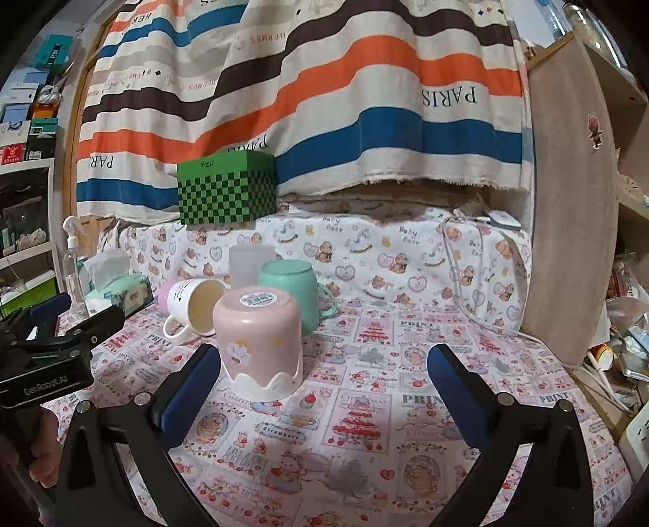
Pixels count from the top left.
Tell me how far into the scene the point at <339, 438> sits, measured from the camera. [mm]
171 millimeters
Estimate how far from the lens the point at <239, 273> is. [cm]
38.8 centimeters
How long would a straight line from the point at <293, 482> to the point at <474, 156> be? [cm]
48.5 centimeters
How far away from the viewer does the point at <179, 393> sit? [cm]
6.7 centimeters
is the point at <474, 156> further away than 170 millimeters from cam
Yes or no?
Yes
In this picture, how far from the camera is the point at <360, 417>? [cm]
19.3 centimeters
